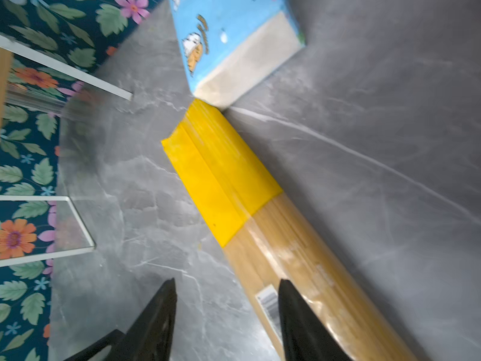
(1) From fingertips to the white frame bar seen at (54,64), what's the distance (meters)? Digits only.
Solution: 0.340
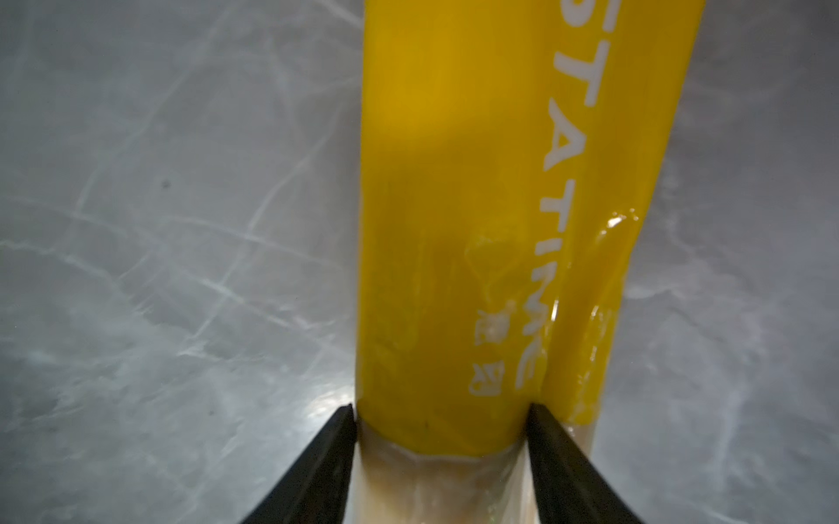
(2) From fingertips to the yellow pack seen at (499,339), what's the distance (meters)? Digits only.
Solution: 0.040
